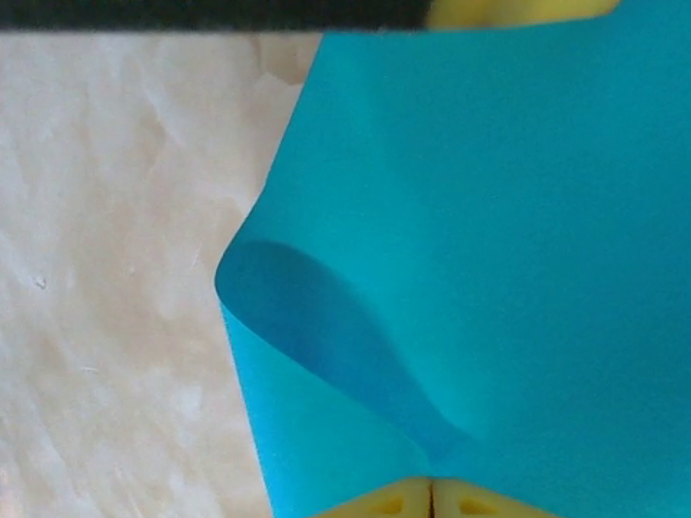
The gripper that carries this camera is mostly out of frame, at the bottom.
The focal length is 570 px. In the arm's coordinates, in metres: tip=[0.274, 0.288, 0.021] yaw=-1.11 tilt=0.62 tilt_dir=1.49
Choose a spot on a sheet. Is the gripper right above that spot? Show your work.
Sheet: pixel (618, 258)
Spot straight below the gripper: (457, 486)
Gap right in the picture ≈ 0.026 m
Gap up in the picture ≈ 0.042 m
Picture right, in the arm's axes = (cos(yaw), sin(yaw)) = (cos(-1.11), sin(-1.11)) = (0.445, -0.896)
Picture up, in the arm's axes = (-sin(yaw), cos(yaw)) = (0.896, 0.445)
Move = gap right × picture right + gap up × picture up = 0.026 × (0.445, -0.896) + 0.042 × (0.896, 0.445) = (0.049, -0.005) m
Target = tip + move = (0.274, 0.288) + (0.049, -0.005) = (0.323, 0.283) m
Distance to move = √(0.049² + (-0.005)²) = 0.049 m
Lined up (within 0.02 m)? 0.049 ≥ 0.02, so no
